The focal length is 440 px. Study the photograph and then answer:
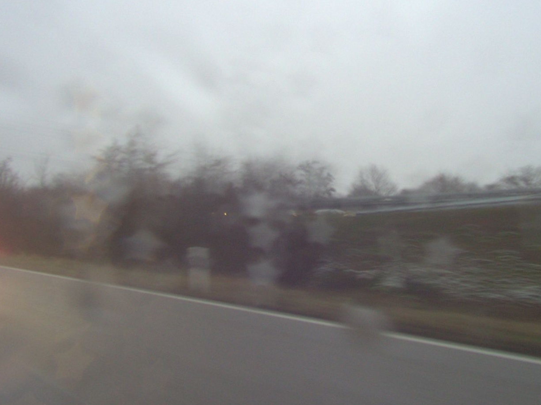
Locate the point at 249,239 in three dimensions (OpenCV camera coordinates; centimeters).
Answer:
(-73, 128, 1563)

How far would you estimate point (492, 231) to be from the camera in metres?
15.8

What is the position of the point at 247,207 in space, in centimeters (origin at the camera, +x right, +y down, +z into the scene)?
(-90, 19, 1731)

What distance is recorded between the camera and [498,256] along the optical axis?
14.6 meters

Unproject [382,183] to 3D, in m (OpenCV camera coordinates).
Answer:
(18.05, -2.97, 70.05)

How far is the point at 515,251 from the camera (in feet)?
47.4

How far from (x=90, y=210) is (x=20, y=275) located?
9.98 metres

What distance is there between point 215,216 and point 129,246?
14.3 feet

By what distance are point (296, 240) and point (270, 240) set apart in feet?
12.7

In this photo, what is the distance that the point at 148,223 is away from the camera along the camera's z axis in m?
18.3

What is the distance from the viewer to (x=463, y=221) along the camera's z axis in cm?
1699

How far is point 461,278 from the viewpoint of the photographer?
14.7 meters

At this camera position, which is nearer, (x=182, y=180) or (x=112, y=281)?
(x=112, y=281)

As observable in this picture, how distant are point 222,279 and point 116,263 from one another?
26.4 feet

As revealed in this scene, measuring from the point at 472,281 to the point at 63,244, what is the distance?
20.6 m

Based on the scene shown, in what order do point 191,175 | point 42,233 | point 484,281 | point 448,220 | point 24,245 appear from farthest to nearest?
point 24,245 > point 42,233 > point 191,175 > point 448,220 > point 484,281

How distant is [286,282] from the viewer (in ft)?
54.2

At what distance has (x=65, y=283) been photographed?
12102 mm

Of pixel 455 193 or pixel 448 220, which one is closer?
pixel 448 220

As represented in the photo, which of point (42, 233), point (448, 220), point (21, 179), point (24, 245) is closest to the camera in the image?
point (448, 220)

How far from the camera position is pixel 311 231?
2069cm

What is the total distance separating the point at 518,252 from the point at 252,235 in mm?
9526
